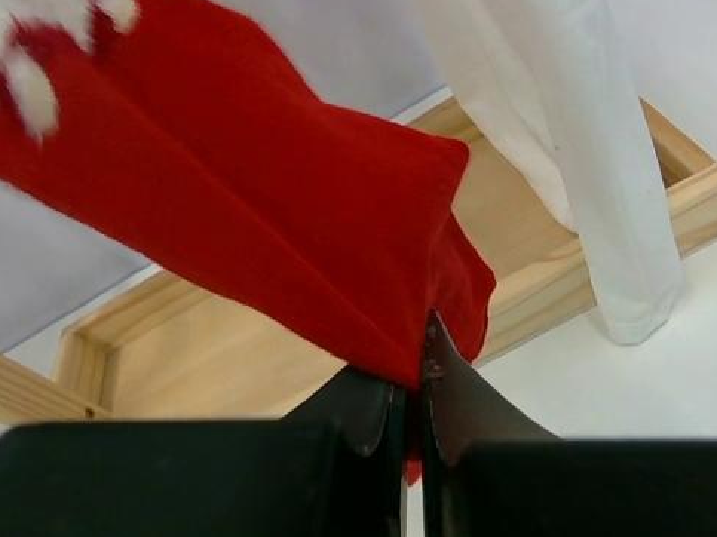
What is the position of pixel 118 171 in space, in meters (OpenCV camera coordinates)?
(-0.034, -0.014, 0.085)

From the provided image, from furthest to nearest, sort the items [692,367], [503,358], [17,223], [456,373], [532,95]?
[17,223] > [503,358] > [532,95] > [692,367] > [456,373]

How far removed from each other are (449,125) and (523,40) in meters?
0.289

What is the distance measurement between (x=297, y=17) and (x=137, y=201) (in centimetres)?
56.3

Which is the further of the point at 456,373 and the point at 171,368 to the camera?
the point at 171,368

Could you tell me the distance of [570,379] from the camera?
0.362 m

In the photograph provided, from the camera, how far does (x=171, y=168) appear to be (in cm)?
8.7

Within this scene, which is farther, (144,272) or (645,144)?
(144,272)

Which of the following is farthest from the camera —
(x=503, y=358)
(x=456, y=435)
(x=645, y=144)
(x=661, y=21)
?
(x=661, y=21)

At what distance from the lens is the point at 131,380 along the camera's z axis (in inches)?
23.12

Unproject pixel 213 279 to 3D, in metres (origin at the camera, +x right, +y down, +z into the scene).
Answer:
(-0.022, 0.002, 0.089)

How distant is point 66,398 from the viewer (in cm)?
53.4

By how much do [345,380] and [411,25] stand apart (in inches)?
23.34

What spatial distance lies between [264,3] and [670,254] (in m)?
0.455

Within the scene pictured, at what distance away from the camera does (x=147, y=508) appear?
33 mm

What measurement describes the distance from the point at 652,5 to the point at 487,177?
255mm

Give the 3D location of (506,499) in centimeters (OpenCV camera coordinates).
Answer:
(0.8, 1.3, 3.1)

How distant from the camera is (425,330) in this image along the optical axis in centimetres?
12.3

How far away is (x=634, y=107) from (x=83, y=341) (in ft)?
1.816

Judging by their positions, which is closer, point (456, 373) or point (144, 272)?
point (456, 373)

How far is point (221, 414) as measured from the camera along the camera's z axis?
1.629 feet

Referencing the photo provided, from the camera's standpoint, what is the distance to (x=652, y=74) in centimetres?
48.3

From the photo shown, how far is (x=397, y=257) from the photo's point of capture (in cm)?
11.2
